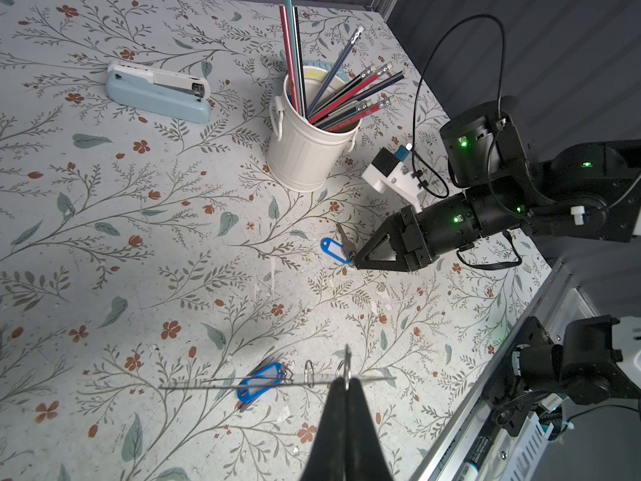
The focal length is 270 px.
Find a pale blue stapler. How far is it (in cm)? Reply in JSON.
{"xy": [158, 91], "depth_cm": 31.5}
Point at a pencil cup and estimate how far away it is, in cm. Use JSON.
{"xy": [305, 149], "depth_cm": 31.1}
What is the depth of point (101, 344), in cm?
23.9
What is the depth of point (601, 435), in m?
0.468
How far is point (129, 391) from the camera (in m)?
0.236
